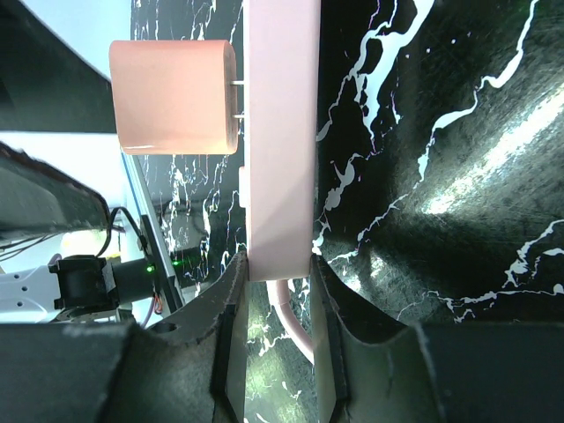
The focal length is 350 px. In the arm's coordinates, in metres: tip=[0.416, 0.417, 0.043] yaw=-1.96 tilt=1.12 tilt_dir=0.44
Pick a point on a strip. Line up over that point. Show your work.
Strip: at (280, 131)
Where the gripper would land: (338, 246)
Offset right in the image ~ 0.009 m, after correcting for the viewing angle (in raw pixels, the point is left of the landing spot)
Offset up in the image ~ 0.054 m
Image right, in the arm's axes = (cos(yaw), sin(yaw)) = (cos(-1.96), sin(-1.96)) = (-0.379, -0.925)
Image up, in the arm's axes = (-sin(yaw), cos(yaw)) = (0.925, -0.379)
Move = offset right * image right + offset up * image up = 0.009 * (-0.379, -0.925) + 0.054 * (0.925, -0.379) = (0.047, -0.029) m
Target = tip + move = (0.416, 0.417) + (0.047, -0.029) = (0.463, 0.388) m
Distance to move = sqrt(0.047**2 + (-0.029)**2) = 0.055 m
Lined up before moving (within 0.02 m)? 0.055 >= 0.02, so no
